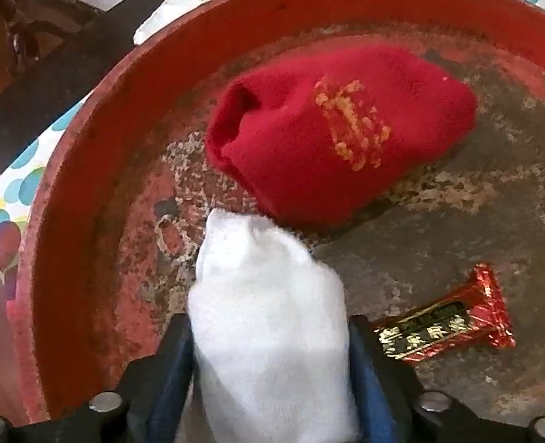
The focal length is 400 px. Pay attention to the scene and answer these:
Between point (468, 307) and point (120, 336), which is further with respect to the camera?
point (120, 336)

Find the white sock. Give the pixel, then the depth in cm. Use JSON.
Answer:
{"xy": [270, 354], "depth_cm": 9.8}

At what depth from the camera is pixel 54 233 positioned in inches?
5.43

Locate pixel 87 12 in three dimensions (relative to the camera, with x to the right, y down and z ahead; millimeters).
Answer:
(-708, -804, 1275)

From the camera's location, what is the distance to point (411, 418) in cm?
7.4

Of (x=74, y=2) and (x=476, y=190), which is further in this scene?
(x=74, y=2)

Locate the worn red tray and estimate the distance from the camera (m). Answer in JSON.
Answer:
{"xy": [54, 236], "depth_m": 0.138}

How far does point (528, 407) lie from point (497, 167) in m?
0.110

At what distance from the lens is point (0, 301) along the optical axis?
2.695 feet

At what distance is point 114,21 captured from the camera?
1.663 feet

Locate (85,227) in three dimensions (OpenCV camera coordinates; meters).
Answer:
(-0.079, 0.002, 0.158)

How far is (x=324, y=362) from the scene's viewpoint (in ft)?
0.320

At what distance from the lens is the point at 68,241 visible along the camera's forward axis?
146 millimetres

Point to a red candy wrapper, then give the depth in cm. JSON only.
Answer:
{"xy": [447, 328], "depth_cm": 12.2}

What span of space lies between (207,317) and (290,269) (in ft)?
0.087

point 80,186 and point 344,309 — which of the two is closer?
point 344,309

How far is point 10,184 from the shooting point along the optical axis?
0.195m

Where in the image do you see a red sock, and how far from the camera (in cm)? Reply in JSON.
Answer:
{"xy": [335, 144], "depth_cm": 12.4}

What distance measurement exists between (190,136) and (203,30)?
5.7 centimetres

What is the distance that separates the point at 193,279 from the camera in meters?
0.158

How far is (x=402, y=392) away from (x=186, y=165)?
14.0cm
